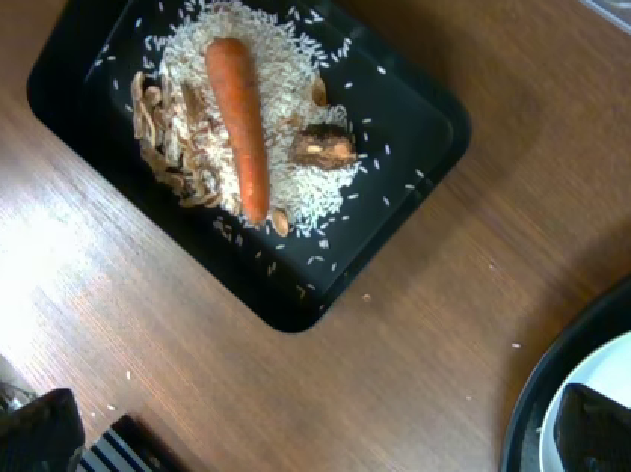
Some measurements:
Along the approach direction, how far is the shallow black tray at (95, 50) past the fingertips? Approximately 0.324 meters.
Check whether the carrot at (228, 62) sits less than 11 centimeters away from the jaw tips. No
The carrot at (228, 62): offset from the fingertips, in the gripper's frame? Left: 0.062 meters, up: 0.036 meters and forward: 0.266 meters.
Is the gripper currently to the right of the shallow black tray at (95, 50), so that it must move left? Yes
